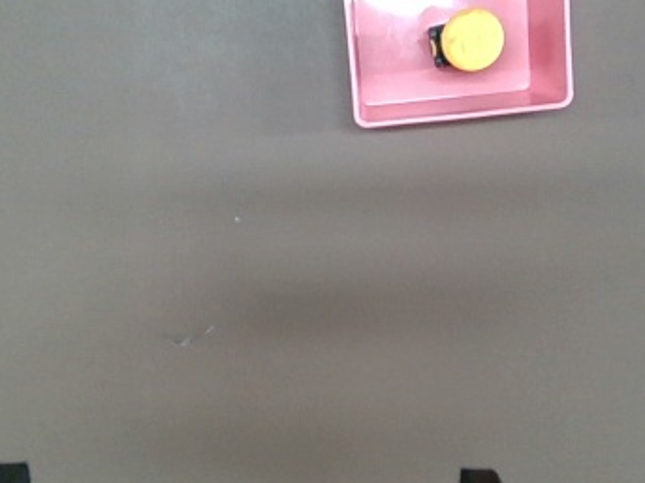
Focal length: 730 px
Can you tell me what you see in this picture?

A pink tray holding a round yellow-topped object with a black part sits on a plain grey-brown surface, with two dark gripper tips just visible at the bottom edge.

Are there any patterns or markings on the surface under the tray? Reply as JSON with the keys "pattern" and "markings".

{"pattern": "plain", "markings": "a few small pale marks"}

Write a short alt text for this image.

Pink tray with a yellow-topped object on a grey-brown surface, seen from above.

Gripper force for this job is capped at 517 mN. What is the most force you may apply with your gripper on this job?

517 mN

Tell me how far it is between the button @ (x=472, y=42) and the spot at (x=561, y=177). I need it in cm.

Approx. 16 centimeters

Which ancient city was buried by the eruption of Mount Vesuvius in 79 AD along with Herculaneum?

Pompeii was buried by that eruption along with Herculaneum.

